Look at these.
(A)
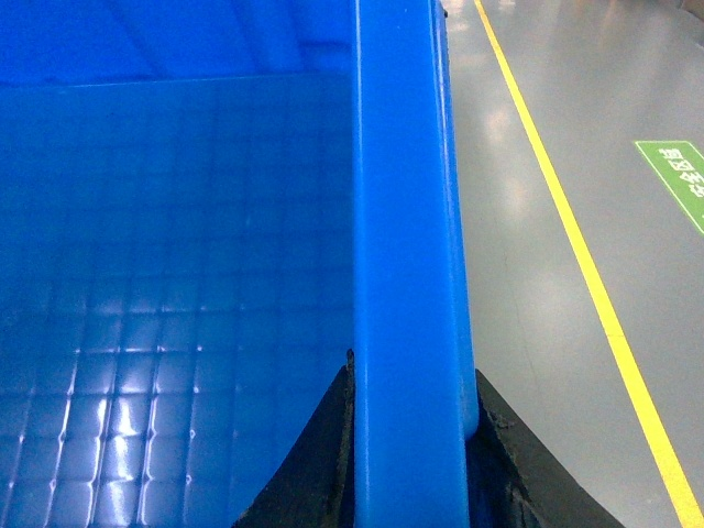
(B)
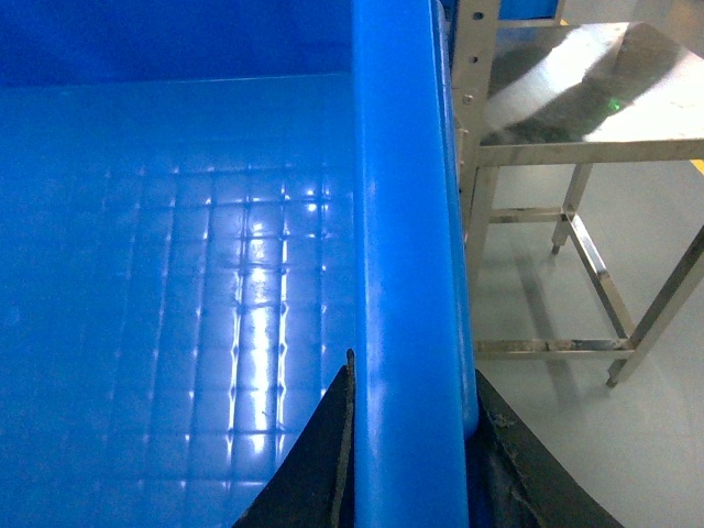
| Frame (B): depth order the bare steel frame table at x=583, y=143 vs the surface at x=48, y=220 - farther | The bare steel frame table at x=583, y=143 |
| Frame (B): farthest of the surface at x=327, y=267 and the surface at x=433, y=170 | The surface at x=327, y=267 |
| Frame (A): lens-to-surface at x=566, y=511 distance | 6 centimeters |
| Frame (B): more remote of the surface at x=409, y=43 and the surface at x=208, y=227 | The surface at x=208, y=227 |
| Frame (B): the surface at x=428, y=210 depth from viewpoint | 7 centimeters |
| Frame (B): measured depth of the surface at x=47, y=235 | 25 centimeters |
